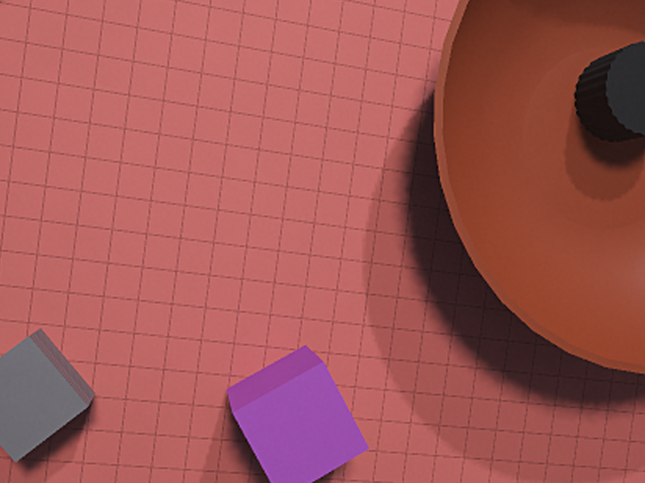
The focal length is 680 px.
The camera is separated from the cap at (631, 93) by 25.5 centimeters.
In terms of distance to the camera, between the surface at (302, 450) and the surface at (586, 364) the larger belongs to the surface at (586, 364).
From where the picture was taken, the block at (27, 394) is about 21.9 centimeters away.
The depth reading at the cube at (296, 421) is 22.1 centimeters.
